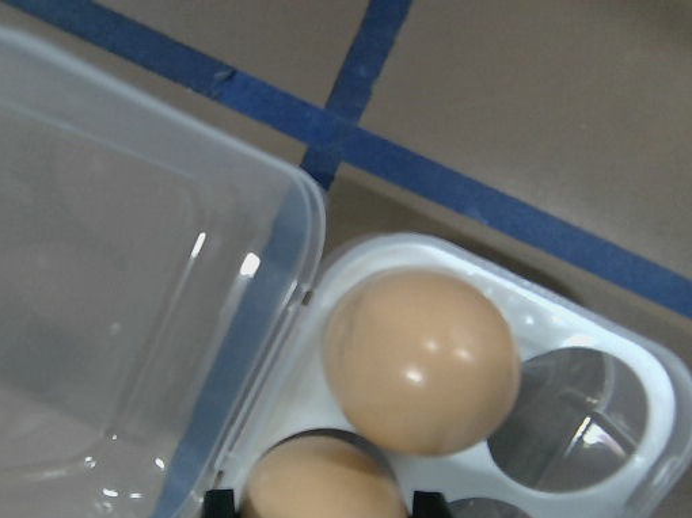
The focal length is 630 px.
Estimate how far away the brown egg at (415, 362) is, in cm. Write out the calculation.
Real size ≈ 4.0 cm
Endpoints: (323, 362), (519, 362)
Size in pixels = 519 - 323 = 196 px
Depth = focal length · real size / size in pixels = 630 · 4.0 / 196 = 12.9 cm
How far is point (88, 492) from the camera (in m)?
0.195
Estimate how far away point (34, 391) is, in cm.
18.4
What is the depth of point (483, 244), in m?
0.179
